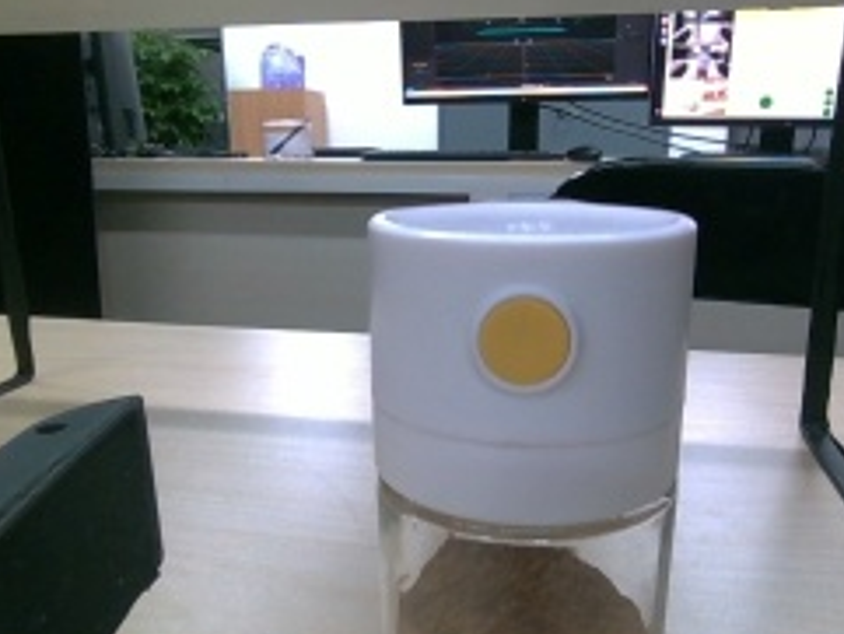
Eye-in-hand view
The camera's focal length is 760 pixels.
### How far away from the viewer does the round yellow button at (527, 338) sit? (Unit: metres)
0.117 m

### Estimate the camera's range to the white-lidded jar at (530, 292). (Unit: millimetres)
115 mm

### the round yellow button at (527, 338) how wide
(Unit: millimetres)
14 mm

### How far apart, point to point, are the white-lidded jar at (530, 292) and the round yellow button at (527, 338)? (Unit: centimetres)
0.7 cm

